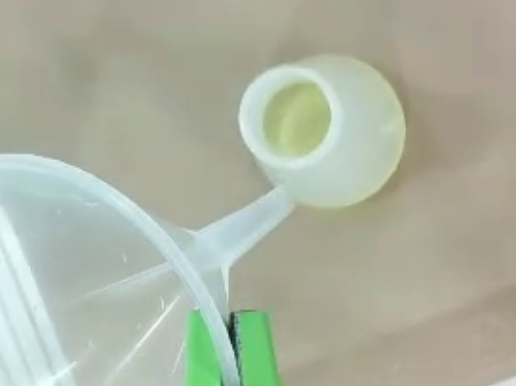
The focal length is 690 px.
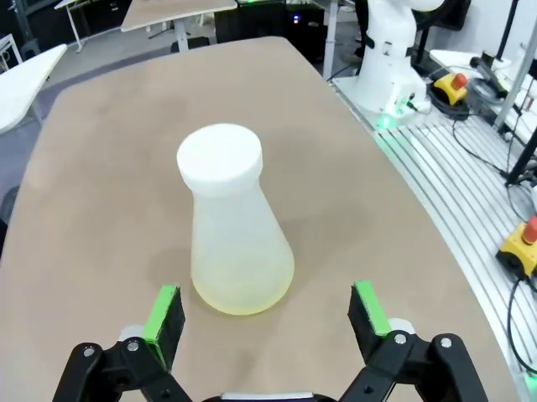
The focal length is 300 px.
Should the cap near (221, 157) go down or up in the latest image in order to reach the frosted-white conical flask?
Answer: Down.
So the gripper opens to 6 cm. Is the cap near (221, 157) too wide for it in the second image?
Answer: No.
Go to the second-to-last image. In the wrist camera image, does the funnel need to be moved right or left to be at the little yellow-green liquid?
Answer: Right.
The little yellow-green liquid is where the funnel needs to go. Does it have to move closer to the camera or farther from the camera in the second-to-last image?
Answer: Farther.
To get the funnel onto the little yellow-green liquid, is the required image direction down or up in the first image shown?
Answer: Up.
